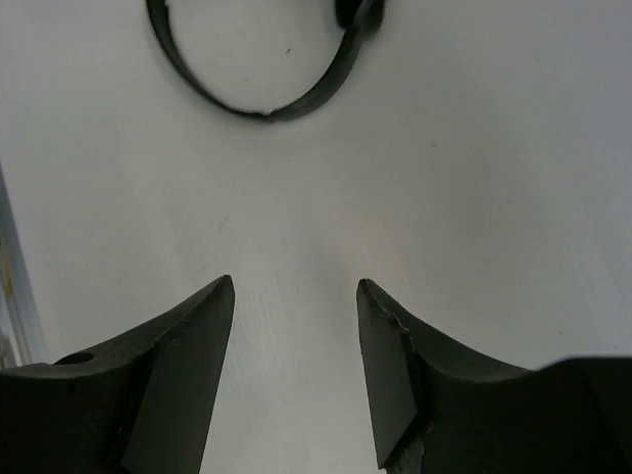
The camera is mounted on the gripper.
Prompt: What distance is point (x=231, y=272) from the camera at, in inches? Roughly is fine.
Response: 12 inches

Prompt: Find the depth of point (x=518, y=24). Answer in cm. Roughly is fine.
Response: 29 centimetres

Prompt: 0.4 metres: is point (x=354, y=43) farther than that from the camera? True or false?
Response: False

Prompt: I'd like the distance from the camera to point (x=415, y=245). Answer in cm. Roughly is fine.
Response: 29 centimetres

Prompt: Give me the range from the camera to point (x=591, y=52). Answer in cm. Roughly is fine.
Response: 29 centimetres

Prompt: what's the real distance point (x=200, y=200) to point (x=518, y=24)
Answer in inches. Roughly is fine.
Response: 10 inches

